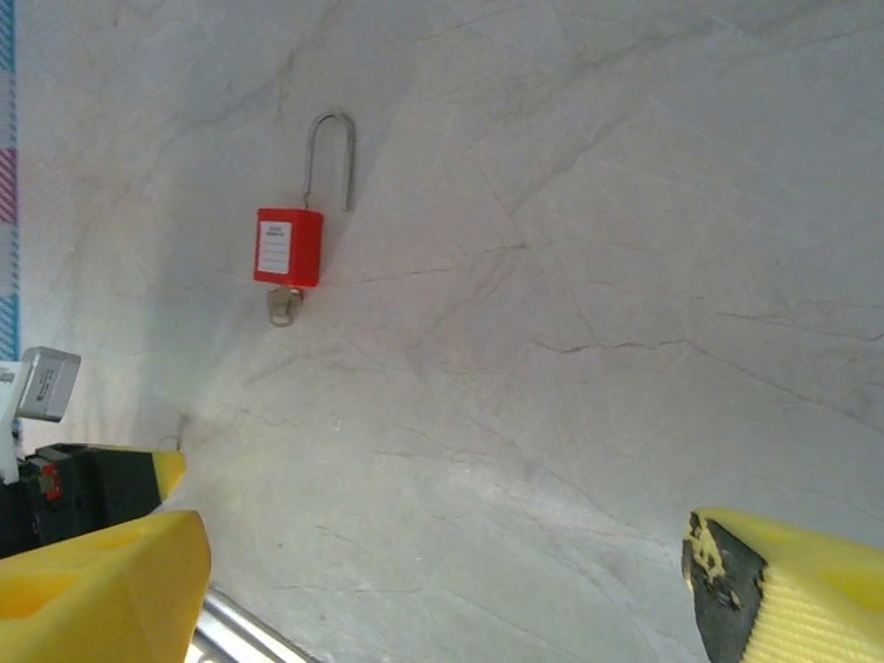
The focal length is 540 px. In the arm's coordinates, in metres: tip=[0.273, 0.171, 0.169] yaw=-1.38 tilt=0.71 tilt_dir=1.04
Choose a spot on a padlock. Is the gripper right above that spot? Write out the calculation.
Padlock: pixel (290, 234)
Where the gripper would land: (651, 410)
Offset right in the image ≈ -0.194 m
Offset up in the image ≈ 0.091 m
Image right, in the arm's axes = (cos(yaw), sin(yaw)) = (cos(-1.38), sin(-1.38)) = (0.190, -0.982)
Image up, in the arm's axes = (-sin(yaw), cos(yaw)) = (0.982, 0.190)
Move = offset right * image right + offset up * image up = -0.194 * (0.190, -0.982) + 0.091 * (0.982, 0.190) = (0.053, 0.208) m
Target = tip + move = (0.273, 0.171) + (0.053, 0.208) = (0.326, 0.379) m
Distance to move = sqrt(0.053^2 + 0.208^2) = 0.215 m
Lined up (within 0.02 m)? 0.215 >= 0.02, so no
